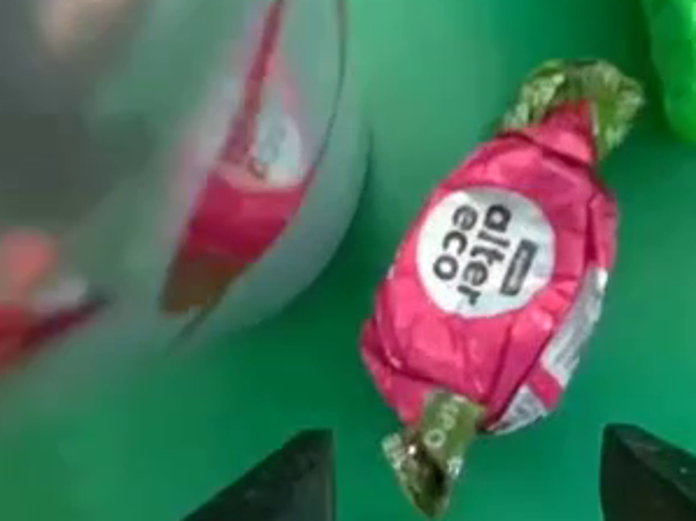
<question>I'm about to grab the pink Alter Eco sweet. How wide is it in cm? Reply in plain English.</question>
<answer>3.2 cm or so.</answer>
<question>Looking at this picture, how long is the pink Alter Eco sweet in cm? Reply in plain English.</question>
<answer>Estimated 7.3 cm.</answer>
